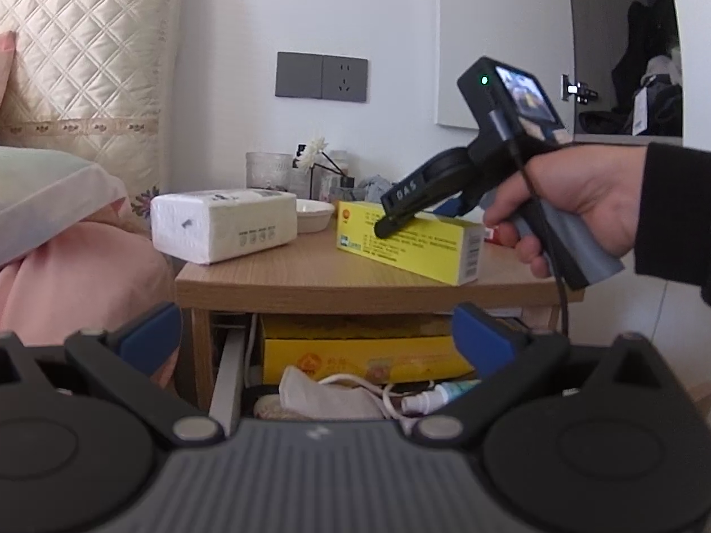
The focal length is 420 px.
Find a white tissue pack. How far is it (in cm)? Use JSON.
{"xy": [210, 226], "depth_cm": 35.5}
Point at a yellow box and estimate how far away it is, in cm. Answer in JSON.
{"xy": [442, 249], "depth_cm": 35.2}
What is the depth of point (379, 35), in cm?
75.7
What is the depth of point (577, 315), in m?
0.754
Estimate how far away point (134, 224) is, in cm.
61.1
